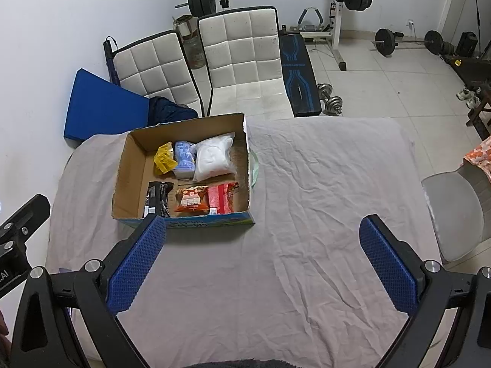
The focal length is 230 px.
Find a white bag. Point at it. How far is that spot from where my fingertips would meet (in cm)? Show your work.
Where the fingertips would meet: at (261, 214), depth ≈ 12.9 cm
White bag: at (214, 162), depth ≈ 54.9 cm
Ahead = object depth - fingertip depth = 54.9 - 12.9 = 42.0 cm
Right of the fingertips ≈ -10.9 cm
Down from the fingertips ≈ -0.6 cm
Straight-line distance = √(ahead² + right² + down²) = √(42.0² + (-10.9)² + (-0.6)²) = 43.4 cm
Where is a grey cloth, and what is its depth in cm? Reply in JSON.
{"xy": [290, 288], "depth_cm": 42.8}
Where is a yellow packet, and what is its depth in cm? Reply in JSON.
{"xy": [164, 156], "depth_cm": 57.7}
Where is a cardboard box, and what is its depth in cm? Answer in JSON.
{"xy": [136, 165], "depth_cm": 58.9}
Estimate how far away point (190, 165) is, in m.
0.580
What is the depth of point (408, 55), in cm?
202.0
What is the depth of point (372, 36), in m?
2.146
